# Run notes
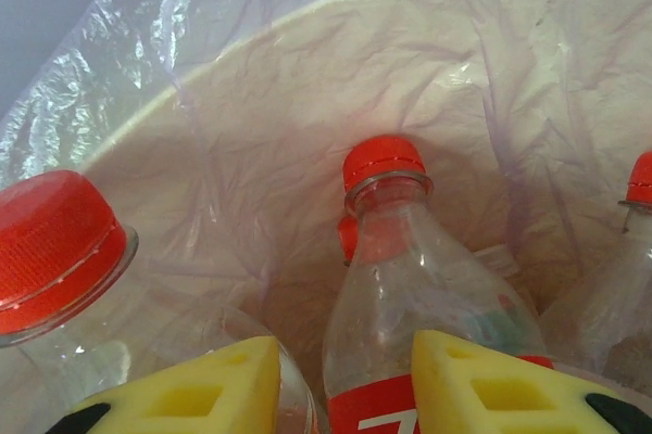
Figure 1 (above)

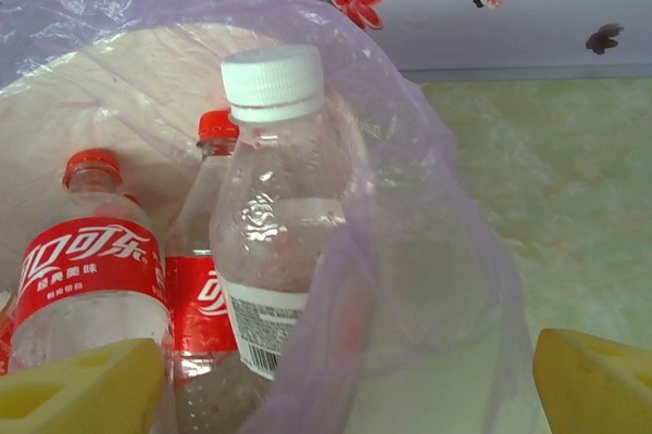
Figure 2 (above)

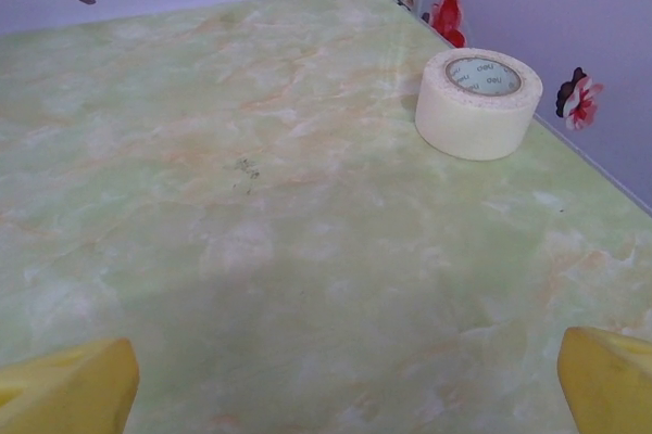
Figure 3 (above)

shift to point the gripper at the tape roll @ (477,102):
72 millimeters to the right and 20 millimeters up
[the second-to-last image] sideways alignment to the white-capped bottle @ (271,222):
24 millimeters to the left
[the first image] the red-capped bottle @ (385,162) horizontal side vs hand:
Right
